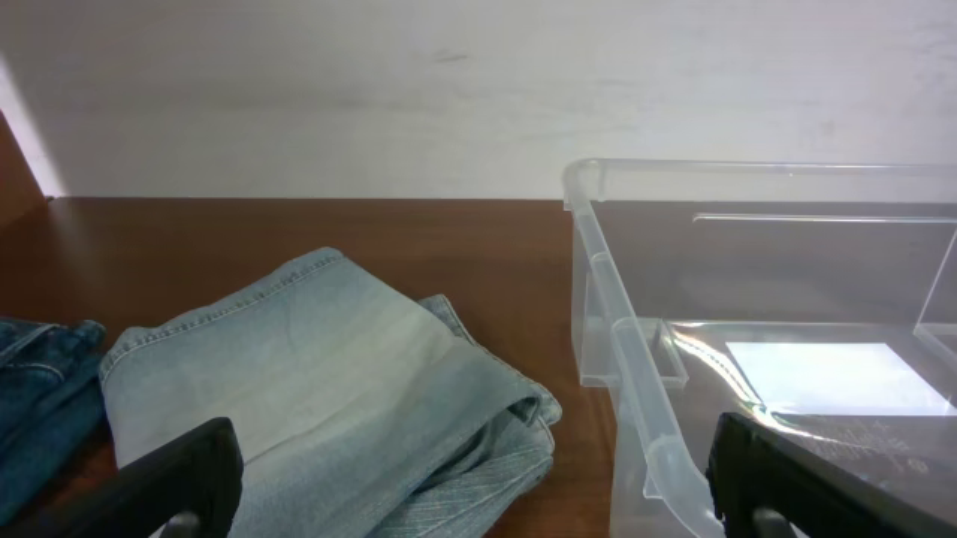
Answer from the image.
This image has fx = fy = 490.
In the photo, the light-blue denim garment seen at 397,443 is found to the left of the gripper.
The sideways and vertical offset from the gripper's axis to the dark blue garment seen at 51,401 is 24.8 centimeters left and 11.8 centimeters down.
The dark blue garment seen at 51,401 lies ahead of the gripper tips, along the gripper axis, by 14.5 centimeters.
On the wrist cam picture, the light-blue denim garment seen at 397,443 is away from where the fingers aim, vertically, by 11.5 centimeters down.
